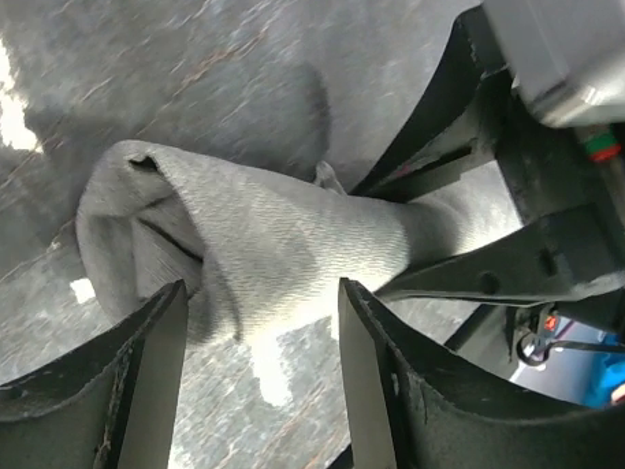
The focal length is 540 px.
Along the gripper's pointing direction, the cloth located at [261, 242] lies ahead of the fingertips by 0.6 inches.
